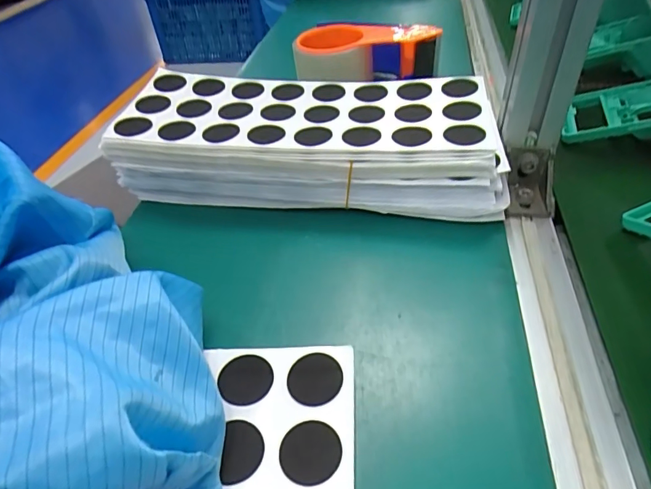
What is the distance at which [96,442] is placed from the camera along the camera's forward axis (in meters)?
0.146

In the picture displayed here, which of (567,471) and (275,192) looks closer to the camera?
(567,471)

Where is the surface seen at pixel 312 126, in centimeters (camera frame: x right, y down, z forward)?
(-1.1, -9.6, 36.8)

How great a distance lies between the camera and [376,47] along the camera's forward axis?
1.593 ft

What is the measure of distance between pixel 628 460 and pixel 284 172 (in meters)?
0.274

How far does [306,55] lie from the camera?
0.515 meters

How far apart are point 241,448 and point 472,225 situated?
22.2cm

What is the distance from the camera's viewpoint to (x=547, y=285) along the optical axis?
30.2 cm

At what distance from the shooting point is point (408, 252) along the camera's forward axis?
0.323 meters

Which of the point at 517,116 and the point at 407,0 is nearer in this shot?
the point at 517,116

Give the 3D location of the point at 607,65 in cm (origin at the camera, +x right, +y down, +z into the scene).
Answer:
(33.3, -21.1, 53.2)

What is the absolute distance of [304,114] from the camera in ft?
1.238

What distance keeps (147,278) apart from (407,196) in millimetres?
199

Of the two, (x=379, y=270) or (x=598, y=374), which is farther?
(x=379, y=270)

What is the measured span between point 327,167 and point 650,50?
0.425 m

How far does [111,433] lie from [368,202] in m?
0.248

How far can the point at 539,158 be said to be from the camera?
0.357 meters

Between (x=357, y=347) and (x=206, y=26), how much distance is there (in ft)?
8.718

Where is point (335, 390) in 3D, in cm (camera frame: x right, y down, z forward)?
(0.5, 7.7, 23.6)

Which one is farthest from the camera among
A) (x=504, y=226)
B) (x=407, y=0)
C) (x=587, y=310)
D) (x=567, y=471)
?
(x=407, y=0)

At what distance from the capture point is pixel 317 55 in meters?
0.493

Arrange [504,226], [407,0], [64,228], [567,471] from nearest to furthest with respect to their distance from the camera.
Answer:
1. [567,471]
2. [64,228]
3. [504,226]
4. [407,0]

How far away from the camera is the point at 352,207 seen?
36.0 centimetres
